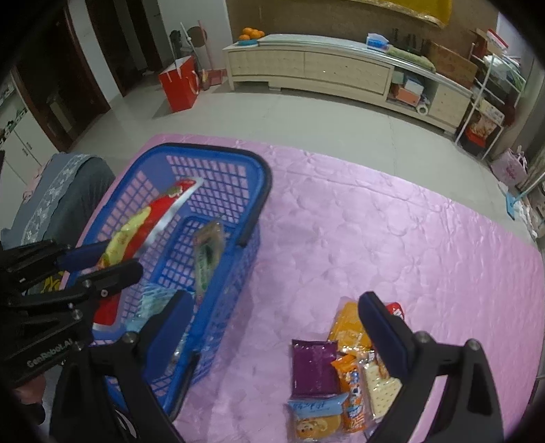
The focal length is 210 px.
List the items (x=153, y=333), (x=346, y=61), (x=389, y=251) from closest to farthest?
(x=153, y=333) → (x=389, y=251) → (x=346, y=61)

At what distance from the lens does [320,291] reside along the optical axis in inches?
9.35

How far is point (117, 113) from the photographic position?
1.54 metres

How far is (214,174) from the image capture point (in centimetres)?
21.9

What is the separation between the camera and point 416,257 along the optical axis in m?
0.24

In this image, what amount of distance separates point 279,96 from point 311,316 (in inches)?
52.50

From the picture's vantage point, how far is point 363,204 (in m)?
0.29

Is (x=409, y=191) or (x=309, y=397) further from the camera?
(x=409, y=191)

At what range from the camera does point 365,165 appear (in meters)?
0.86

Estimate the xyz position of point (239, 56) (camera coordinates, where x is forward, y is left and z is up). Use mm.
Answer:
(1065, 216, 1077)

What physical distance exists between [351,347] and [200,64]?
2029mm

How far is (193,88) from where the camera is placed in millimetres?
1253

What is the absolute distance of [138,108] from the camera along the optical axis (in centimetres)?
145.8

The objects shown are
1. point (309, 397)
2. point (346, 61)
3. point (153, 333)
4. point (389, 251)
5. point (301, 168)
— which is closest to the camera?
point (153, 333)

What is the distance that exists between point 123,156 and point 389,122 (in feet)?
5.48

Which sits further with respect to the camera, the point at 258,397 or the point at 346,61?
the point at 346,61

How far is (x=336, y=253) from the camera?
25.9 centimetres

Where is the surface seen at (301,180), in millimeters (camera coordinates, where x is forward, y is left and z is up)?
(318, -44, 62)

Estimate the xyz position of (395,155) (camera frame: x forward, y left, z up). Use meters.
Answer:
(0.890, -0.607, 0.336)

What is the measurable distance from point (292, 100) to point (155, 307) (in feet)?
4.29

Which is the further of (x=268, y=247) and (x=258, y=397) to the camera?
(x=268, y=247)

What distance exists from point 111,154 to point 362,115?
167.4cm

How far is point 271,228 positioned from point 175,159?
5.95 inches
